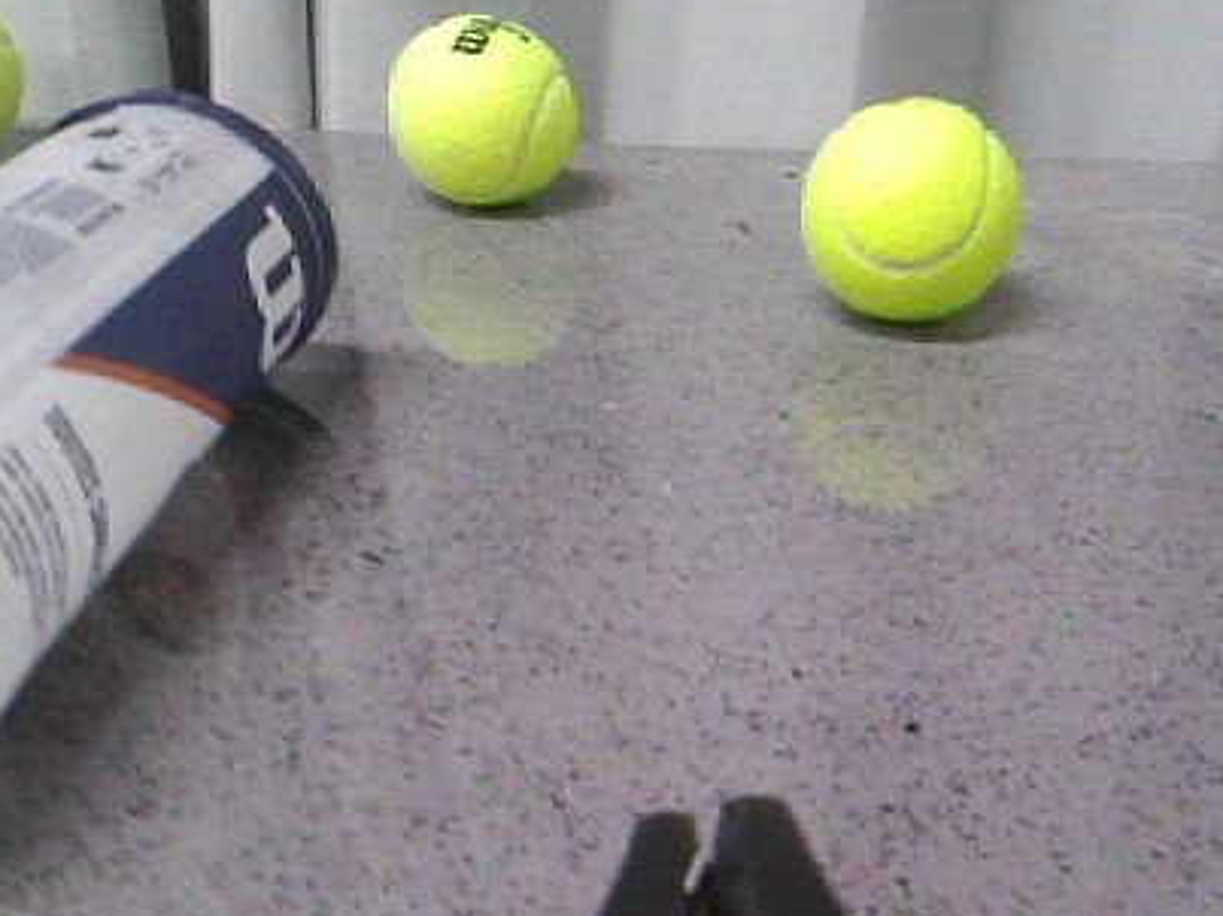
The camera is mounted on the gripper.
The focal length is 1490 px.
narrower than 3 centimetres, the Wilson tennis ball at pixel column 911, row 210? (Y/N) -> N
